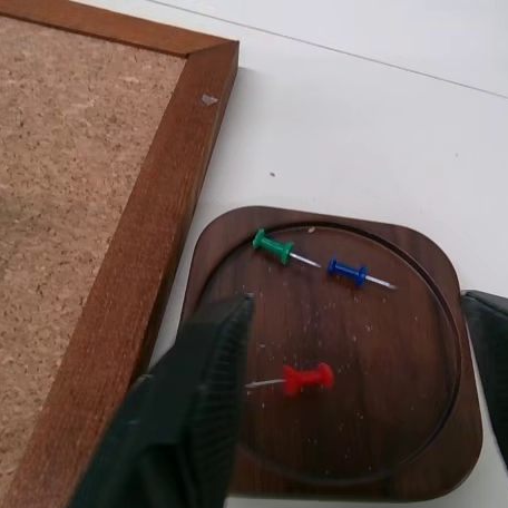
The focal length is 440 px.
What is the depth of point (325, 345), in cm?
13.7
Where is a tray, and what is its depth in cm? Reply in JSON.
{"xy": [430, 447], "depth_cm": 12.5}
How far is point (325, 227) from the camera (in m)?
0.160
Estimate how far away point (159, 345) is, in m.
0.128
